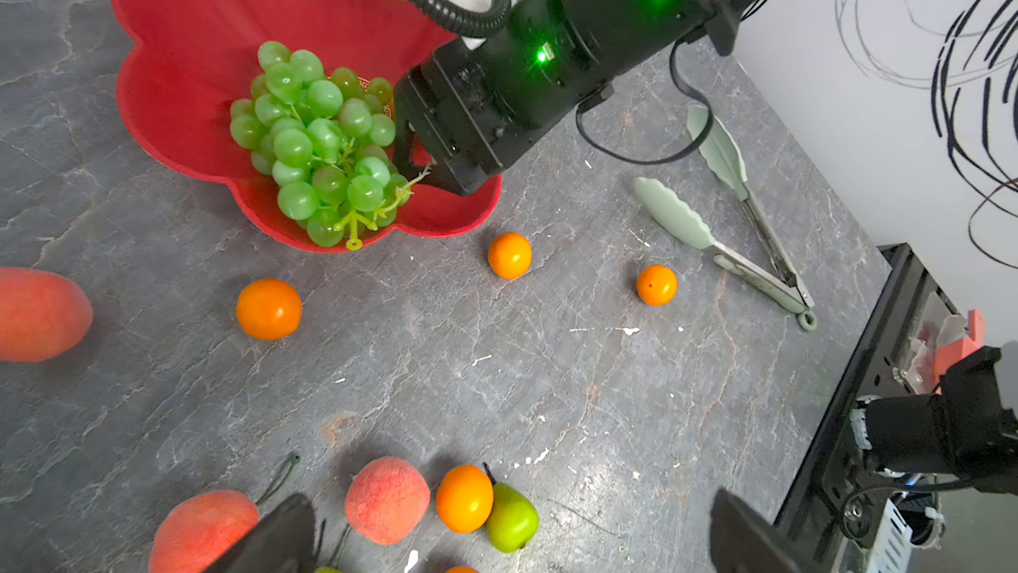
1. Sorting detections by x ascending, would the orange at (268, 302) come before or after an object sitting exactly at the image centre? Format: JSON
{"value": "before"}
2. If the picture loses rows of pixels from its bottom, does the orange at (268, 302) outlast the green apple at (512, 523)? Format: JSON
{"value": "yes"}
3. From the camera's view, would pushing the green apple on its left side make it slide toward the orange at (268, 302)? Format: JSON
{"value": "no"}
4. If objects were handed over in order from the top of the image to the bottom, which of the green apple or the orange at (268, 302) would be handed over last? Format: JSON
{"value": "the green apple"}
